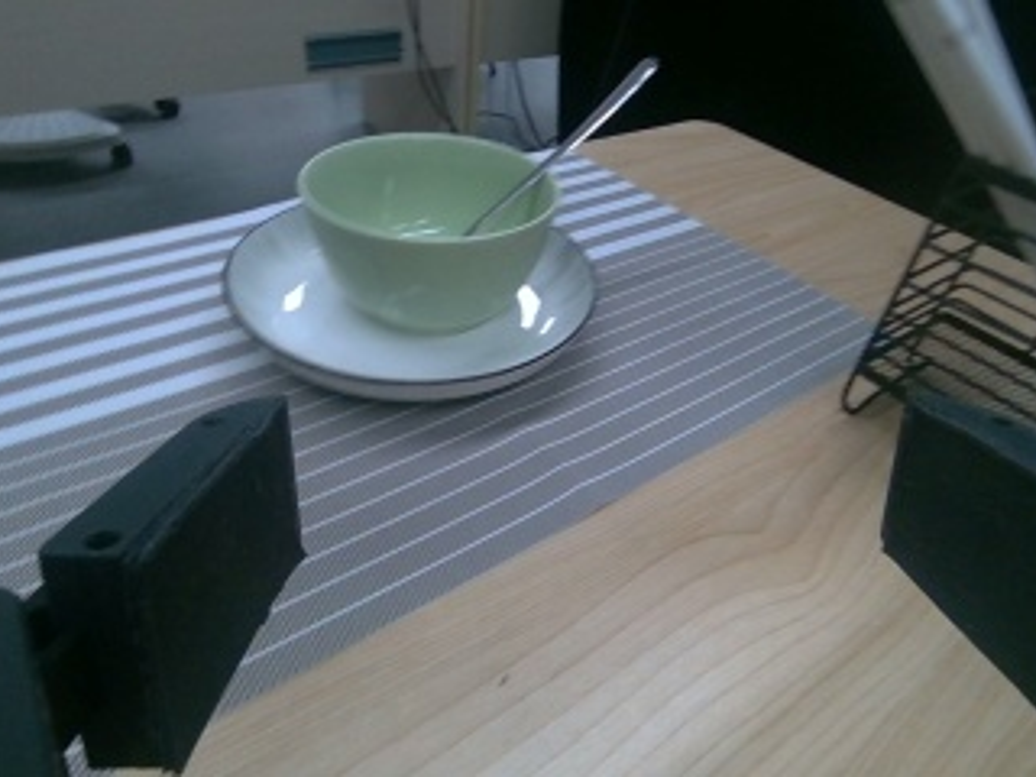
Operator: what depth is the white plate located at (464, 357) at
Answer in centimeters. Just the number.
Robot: 33.4
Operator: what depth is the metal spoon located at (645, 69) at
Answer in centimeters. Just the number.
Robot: 34.1
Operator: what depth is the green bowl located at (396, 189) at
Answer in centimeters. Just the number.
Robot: 37.4
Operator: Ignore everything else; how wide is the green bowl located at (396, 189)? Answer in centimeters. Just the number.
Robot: 9.9
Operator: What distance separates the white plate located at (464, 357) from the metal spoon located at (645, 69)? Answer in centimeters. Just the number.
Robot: 16.6
